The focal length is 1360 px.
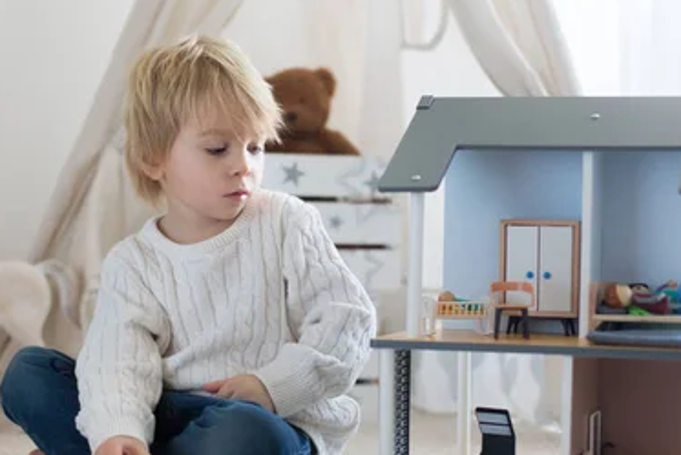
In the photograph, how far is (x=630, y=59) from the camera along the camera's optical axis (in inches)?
101

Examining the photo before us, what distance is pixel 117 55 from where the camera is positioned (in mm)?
2420

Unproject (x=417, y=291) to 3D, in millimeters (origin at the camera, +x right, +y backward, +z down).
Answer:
(87, -1553, 73)

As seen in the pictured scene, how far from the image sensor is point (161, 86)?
1686mm

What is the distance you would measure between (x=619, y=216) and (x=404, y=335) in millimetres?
363

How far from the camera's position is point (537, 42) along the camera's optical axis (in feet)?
7.44

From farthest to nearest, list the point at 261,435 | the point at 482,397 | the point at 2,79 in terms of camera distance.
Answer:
the point at 2,79 → the point at 482,397 → the point at 261,435

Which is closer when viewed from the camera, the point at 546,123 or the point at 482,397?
the point at 546,123

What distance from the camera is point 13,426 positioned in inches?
89.5

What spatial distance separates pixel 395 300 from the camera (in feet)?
7.83

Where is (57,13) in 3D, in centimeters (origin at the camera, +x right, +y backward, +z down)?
(-58, -282, -44)

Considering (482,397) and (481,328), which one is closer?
(481,328)

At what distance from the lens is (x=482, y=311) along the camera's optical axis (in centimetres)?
158

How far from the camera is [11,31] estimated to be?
9.08 ft

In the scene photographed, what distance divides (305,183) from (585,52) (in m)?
0.63

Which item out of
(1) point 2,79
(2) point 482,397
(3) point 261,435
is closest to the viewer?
(3) point 261,435

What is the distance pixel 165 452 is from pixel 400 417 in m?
0.27

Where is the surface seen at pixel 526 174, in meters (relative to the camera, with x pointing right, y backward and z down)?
(0.24, -1.77, -0.07)

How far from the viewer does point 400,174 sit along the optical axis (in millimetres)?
1537

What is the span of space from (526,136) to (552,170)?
0.21 metres

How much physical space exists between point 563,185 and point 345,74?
0.77m

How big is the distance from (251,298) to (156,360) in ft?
0.45
